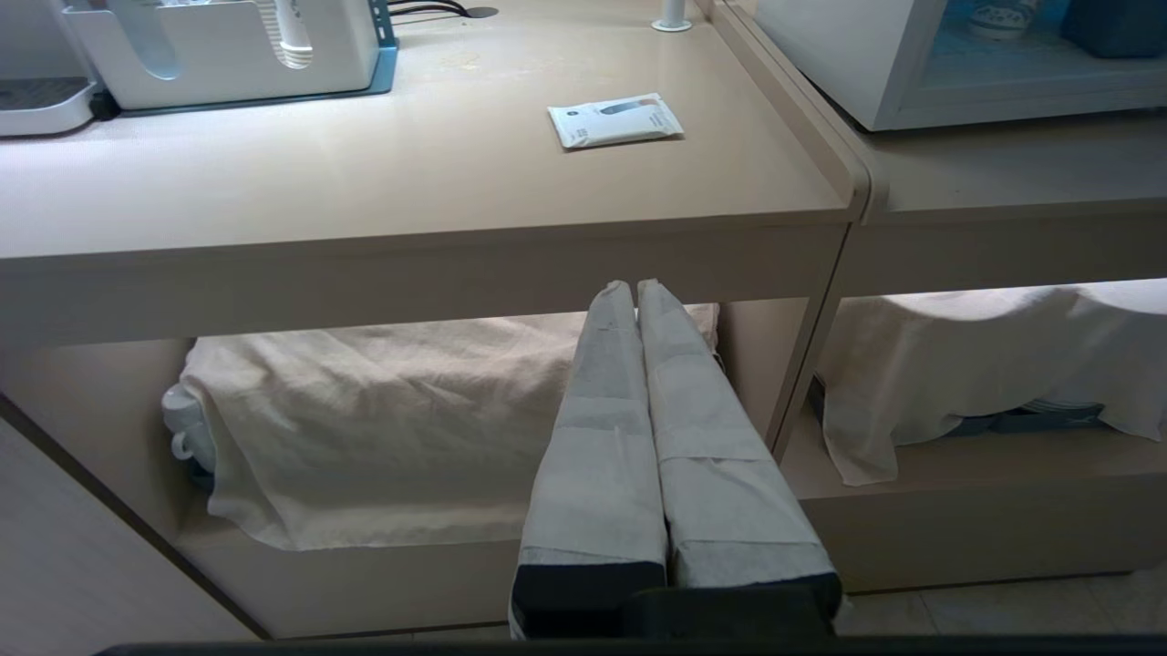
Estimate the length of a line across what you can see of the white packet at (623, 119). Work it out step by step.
Physical size ≈ 12.4 cm
Opposite edges: (556, 128), (673, 114)
Size in pixels = √((673 − 556)² + (128 − 114)²) = 118 px
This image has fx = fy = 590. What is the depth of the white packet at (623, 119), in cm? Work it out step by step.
Depth = focal length × physical size / size in pixels = 590 × 12.4 / 118 = 62.0 cm
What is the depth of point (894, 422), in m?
0.858
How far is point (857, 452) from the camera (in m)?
0.885
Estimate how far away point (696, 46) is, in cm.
78.9
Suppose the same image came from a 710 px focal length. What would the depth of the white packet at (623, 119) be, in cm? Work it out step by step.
Depth = focal length × physical size / size in pixels = 710 × 12.4 / 118 = 74.6 cm
